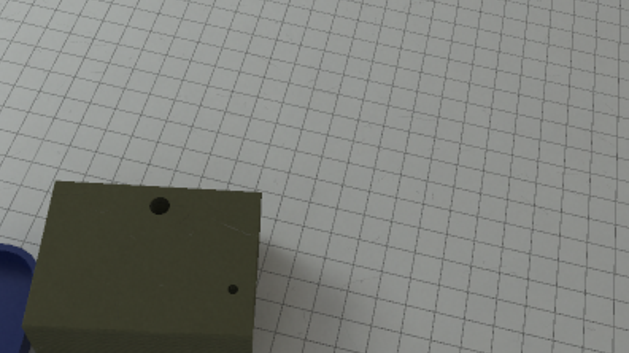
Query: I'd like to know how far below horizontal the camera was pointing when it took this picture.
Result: 59°
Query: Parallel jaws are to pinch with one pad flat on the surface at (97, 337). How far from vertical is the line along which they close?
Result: 89°
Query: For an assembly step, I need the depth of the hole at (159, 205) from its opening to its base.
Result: 1.3 cm
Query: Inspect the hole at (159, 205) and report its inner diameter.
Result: 0.9 cm
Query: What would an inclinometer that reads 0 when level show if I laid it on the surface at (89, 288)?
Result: 0°
